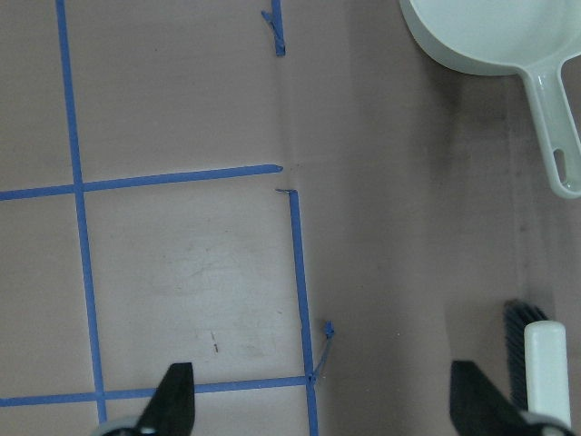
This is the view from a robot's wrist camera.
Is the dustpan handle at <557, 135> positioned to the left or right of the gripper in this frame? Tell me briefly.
Right, I think.
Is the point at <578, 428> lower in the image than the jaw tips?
Yes.
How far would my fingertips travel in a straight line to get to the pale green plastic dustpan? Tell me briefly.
Around 44.9 cm, I'd say.
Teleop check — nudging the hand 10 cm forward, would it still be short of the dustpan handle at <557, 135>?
yes
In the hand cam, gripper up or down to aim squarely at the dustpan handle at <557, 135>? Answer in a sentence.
Go up to aim at the dustpan handle at <557, 135>.
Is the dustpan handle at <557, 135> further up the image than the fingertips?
Yes.
